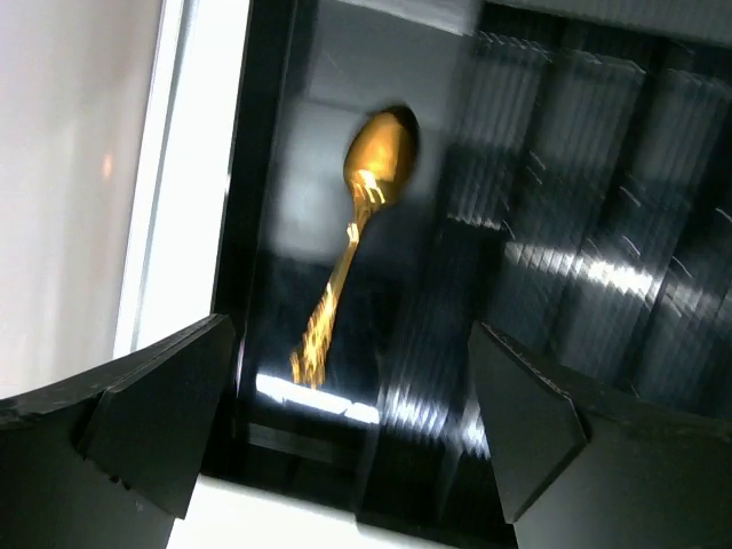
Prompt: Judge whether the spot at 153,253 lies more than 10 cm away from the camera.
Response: Yes

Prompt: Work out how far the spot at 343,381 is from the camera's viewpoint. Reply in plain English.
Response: Judging by eye, the spot at 343,381 is 25.9 cm from the camera.

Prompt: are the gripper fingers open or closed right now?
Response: They're open, with a wide gap between them.

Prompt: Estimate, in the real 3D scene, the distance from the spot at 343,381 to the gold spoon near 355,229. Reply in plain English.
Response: From the spot at 343,381 to the gold spoon near 355,229 it is 8.8 cm.

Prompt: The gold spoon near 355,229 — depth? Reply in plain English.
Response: Measured from the camera, the gold spoon near 355,229 is 23.9 cm away.

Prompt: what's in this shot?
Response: A gold spoon lies in a dark, glossy tray with ridges and dividers, with two dark gripper fingers at the bottom corners and a white edge on the left.

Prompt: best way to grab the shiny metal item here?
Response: Pinch across its narrow handle

